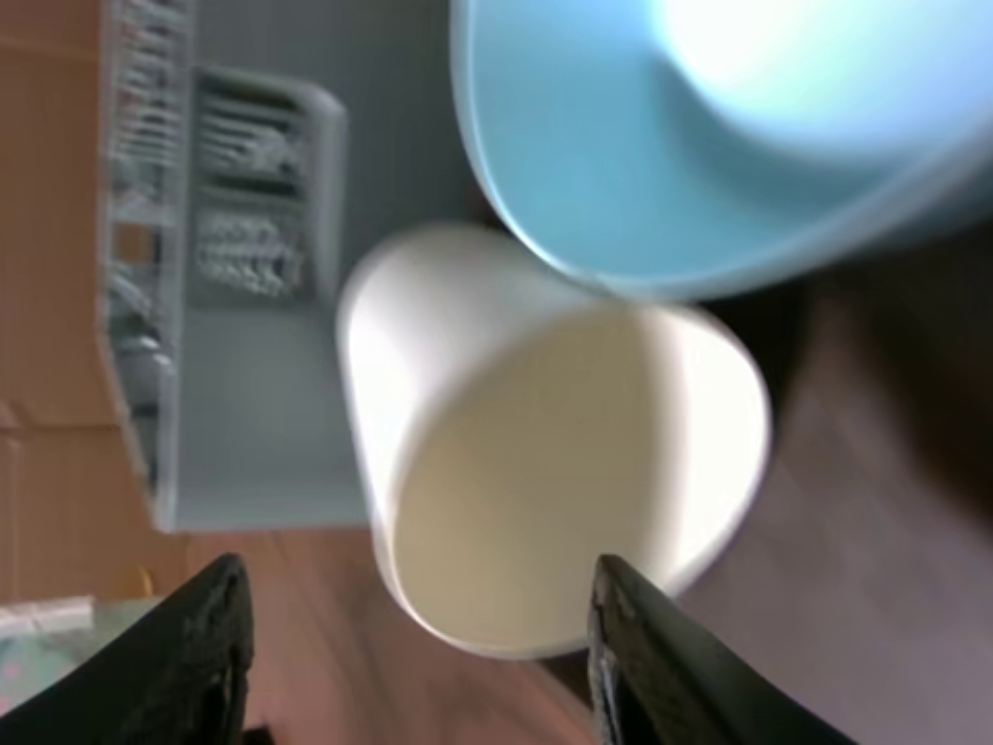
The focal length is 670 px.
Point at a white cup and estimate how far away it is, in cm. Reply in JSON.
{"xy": [489, 454], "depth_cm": 11.4}
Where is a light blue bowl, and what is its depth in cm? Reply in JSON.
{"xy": [663, 210], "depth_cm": 12.2}
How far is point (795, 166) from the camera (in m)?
0.121
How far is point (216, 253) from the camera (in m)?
0.183
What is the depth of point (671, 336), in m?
0.113
